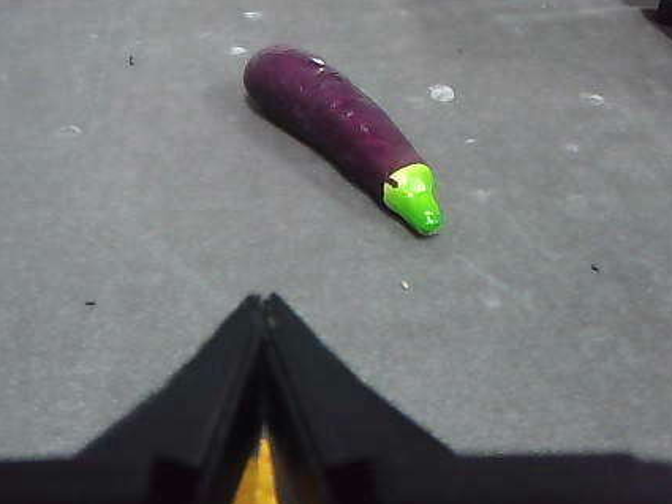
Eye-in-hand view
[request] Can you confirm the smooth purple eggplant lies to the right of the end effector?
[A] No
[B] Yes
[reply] [B]
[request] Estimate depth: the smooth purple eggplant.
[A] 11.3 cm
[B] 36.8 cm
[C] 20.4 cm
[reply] [B]
